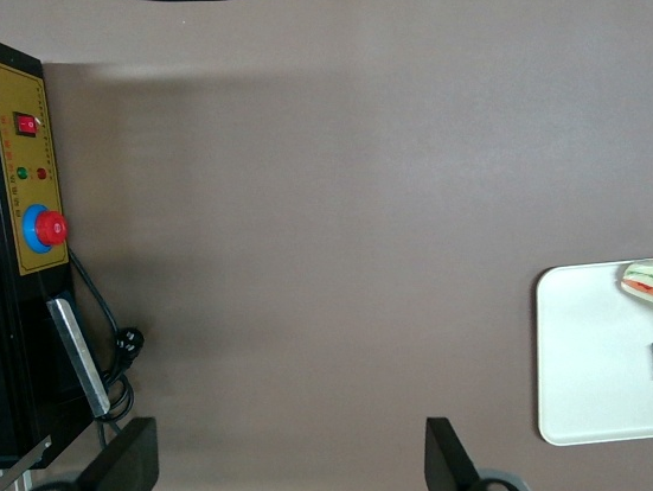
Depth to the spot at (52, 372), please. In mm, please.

Around 517 millimetres.

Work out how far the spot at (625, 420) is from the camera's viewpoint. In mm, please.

Around 626 millimetres.

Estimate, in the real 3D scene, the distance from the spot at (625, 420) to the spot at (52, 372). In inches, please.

Around 29.3 inches.

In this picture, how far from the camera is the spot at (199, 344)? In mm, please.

Around 607 millimetres.

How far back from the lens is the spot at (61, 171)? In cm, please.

Around 57.0 centimetres.

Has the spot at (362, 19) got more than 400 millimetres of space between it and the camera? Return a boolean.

True

